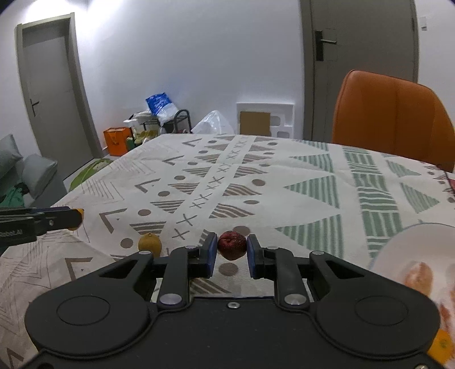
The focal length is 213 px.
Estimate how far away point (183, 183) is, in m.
0.314
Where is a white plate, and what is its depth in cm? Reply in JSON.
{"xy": [409, 238], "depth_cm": 14.1}
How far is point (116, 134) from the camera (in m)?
2.119
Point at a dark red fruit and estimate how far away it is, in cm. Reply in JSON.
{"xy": [232, 246], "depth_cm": 12.7}
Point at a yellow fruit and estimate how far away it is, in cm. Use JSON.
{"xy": [150, 243], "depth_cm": 19.3}
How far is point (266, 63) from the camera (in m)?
1.363
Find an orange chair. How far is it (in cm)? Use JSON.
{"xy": [392, 118], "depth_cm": 50.0}
